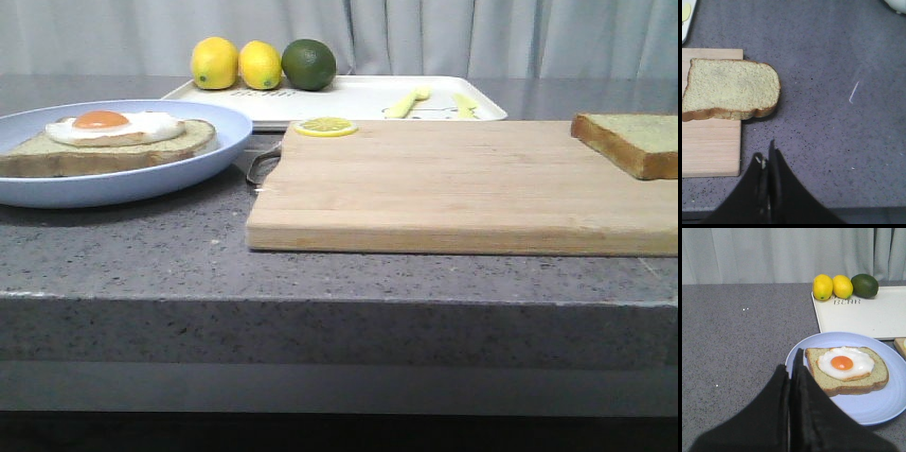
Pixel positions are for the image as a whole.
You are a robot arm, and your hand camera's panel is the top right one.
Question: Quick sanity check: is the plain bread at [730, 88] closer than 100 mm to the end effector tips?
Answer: no

